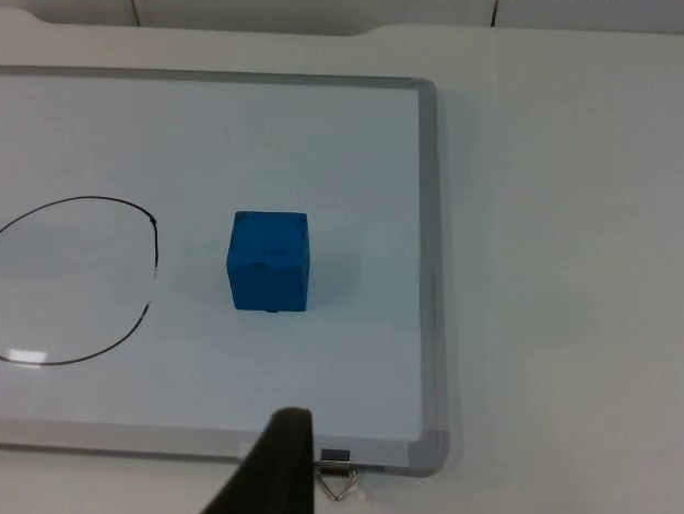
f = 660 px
Along the camera's viewing axis, the blue cube at (270,261) is 422 millimetres out.
Of pixel (311,336) and the small metal clip at (337,478), the one sitting further away is pixel (311,336).
Of pixel (680,427) and pixel (268,173), nearest the camera position is pixel (680,427).
The camera sees pixel (381,337) at a depth of 447 millimetres.
Pixel (342,443) sits 395 millimetres from the camera.
Straight-line distance, the small metal clip at (337,478) to the blue cube at (270,261): 138 millimetres.
Pixel (636,372) appears at a camera distance of 433 millimetres.
